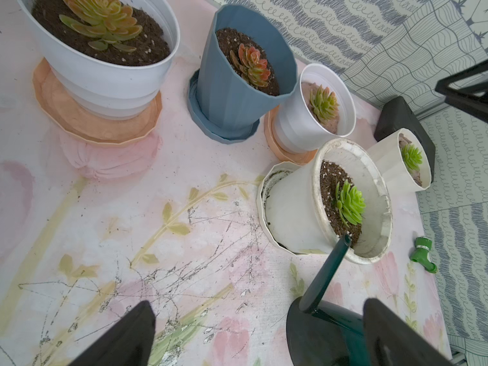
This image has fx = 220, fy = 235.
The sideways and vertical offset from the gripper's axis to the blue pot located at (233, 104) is 34 mm left and 50 mm up.
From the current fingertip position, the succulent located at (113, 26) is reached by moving 144 mm left, 125 mm up and 198 mm forward.
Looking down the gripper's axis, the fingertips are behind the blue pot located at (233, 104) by 255 mm.
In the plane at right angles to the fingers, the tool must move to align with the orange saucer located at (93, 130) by 210 mm left and 26 mm up.
